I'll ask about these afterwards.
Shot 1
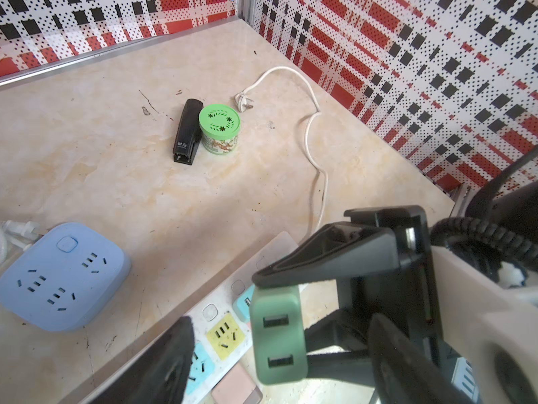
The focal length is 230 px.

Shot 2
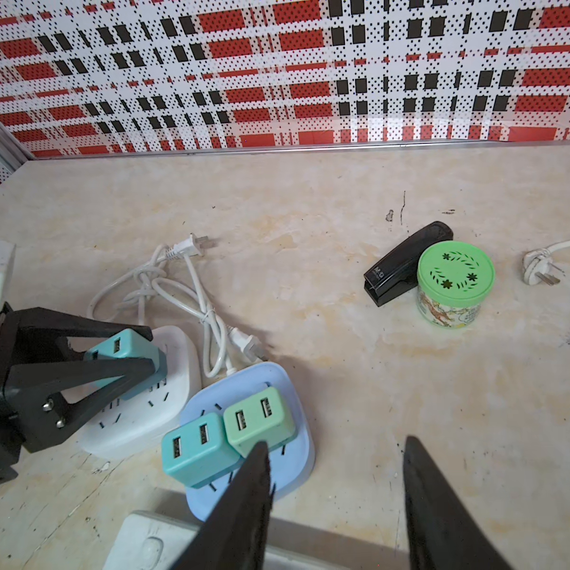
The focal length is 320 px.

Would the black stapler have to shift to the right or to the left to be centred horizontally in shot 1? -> right
